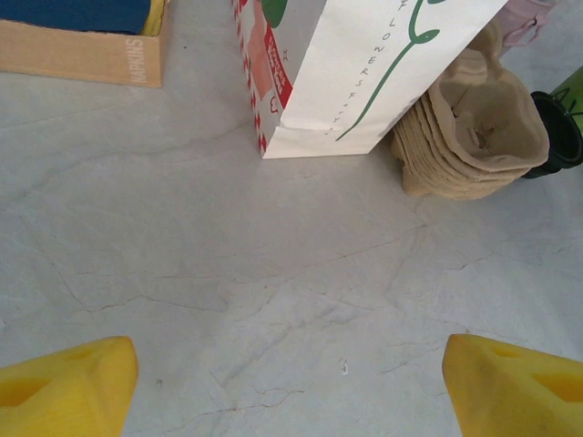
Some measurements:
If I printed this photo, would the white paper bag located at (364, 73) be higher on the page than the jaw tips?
yes
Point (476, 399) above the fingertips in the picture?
no
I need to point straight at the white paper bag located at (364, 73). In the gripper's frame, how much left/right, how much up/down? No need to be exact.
right: 2 in and up: 2 in
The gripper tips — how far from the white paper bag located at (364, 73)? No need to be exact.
roughly 8 in
